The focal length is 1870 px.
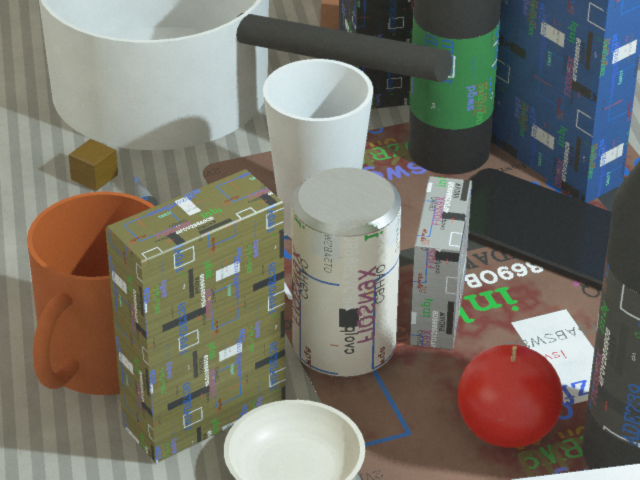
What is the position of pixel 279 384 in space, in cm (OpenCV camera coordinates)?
(-2.5, 8.9, 114.9)

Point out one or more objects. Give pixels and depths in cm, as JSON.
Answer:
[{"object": "cup", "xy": [315, 137], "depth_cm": 121.3}, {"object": "phone", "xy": [539, 226], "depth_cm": 128.5}]

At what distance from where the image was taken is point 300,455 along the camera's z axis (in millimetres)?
1119

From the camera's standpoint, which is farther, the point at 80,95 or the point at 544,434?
the point at 80,95

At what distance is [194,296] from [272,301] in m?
0.061

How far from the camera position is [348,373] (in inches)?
46.06

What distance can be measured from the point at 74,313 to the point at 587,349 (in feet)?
1.079

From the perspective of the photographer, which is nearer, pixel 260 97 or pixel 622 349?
pixel 622 349

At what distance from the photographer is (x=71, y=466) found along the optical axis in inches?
43.99

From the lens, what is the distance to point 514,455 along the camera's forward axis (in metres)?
1.125

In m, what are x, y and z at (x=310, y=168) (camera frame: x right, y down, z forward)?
(-0.006, -0.047, 1.232)

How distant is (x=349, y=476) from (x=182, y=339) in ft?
0.412

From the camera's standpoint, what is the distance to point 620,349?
1042mm

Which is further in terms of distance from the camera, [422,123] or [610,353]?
[422,123]

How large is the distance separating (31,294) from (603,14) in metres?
0.419

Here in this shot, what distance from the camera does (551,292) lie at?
48.94 inches

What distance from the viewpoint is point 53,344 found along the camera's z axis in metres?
1.154

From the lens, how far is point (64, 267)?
1194mm
